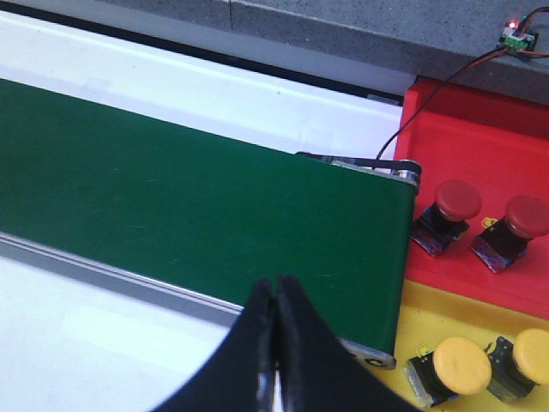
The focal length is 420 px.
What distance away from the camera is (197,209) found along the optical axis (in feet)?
1.147

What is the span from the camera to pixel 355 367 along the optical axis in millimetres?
71

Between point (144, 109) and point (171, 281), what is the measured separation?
0.255m

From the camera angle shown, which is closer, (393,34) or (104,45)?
(393,34)

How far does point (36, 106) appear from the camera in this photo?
15.84 inches

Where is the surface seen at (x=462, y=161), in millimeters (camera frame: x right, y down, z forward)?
(210, -38, 469)

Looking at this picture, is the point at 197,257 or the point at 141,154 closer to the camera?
the point at 197,257

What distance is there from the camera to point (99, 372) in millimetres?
346

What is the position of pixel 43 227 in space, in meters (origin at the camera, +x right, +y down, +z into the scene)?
(-0.180, 0.024, 0.336)

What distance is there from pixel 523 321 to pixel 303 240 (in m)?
0.198

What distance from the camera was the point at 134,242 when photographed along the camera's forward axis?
13.07 inches

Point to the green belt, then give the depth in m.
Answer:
[198,198], 0.355 m

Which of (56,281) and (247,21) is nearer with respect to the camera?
(56,281)

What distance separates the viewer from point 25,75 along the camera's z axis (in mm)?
519

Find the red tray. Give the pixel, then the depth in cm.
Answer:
(480, 120), 49.1 cm

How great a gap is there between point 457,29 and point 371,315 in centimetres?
31.9

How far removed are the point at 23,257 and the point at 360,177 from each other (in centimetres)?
31.9

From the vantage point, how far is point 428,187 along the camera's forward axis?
448 mm

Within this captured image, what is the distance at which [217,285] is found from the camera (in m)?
0.316

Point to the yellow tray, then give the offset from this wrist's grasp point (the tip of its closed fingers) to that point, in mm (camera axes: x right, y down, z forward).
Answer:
[428, 322], offset (134, 78, 256)
